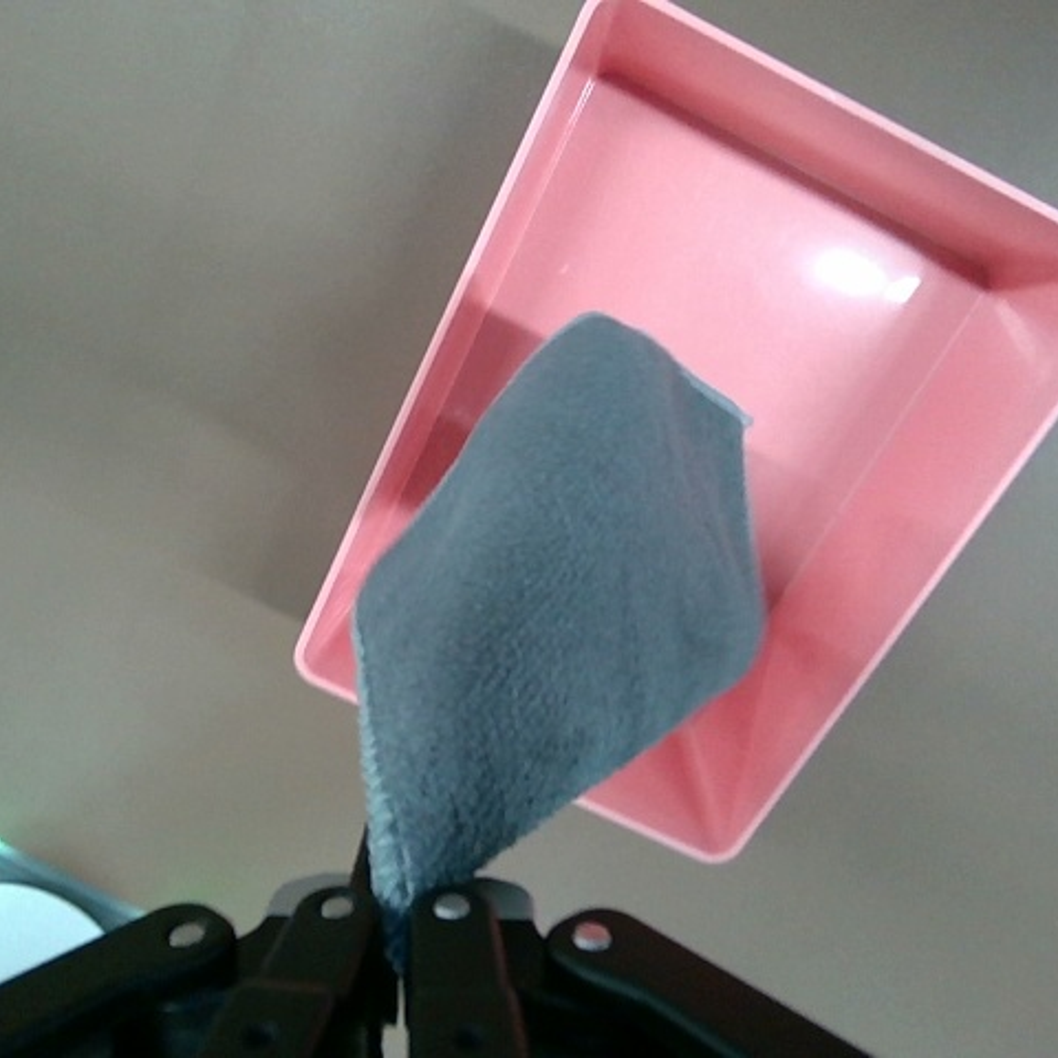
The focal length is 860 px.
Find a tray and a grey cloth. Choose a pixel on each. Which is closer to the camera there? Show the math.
Tray: at (900, 314), depth: about 42.5 cm
Grey cloth: at (563, 605), depth: about 14.8 cm
Comparison: 14.8 < 42.5
Closer: grey cloth
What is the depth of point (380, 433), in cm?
47.1
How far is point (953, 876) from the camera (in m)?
0.533
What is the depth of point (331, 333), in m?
0.454
